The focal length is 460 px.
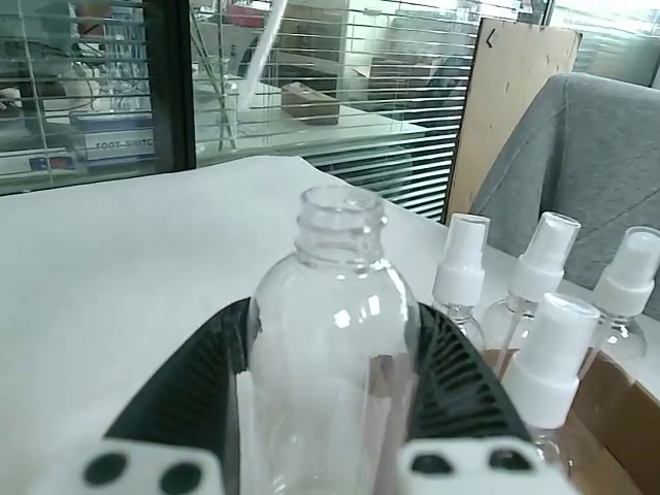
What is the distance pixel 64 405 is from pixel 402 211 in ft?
1.52

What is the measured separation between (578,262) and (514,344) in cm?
28.9

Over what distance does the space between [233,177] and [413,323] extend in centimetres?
61.1

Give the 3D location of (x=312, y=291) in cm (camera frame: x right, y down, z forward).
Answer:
(-0.6, 1.0, 11.2)

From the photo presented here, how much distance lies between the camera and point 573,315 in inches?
5.97

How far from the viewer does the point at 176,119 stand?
0.74 metres

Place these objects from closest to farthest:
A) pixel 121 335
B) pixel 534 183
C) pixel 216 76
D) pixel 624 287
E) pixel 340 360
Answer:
1. pixel 340 360
2. pixel 624 287
3. pixel 121 335
4. pixel 534 183
5. pixel 216 76

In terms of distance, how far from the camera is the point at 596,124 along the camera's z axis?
444 mm

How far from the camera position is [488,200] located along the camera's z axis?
21.49 inches

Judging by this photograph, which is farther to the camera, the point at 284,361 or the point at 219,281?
the point at 219,281

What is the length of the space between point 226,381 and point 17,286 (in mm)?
379

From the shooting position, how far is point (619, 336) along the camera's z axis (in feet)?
0.79

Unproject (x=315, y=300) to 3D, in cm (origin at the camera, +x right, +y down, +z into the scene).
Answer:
(-0.6, 1.3, 11.1)

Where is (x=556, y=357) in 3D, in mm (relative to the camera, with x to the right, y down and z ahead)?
(72, 36, 156)

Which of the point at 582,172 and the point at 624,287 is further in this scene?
the point at 582,172

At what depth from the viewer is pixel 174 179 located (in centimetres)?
65.3

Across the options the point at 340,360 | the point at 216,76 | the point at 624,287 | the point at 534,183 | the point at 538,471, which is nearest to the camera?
the point at 538,471

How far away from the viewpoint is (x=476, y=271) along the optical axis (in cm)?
22.2

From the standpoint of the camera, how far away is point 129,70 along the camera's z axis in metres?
0.70

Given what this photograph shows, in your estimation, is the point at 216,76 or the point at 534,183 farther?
the point at 216,76

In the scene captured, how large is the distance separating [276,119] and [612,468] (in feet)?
2.69

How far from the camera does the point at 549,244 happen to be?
0.23 m

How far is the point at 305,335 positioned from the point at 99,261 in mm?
393
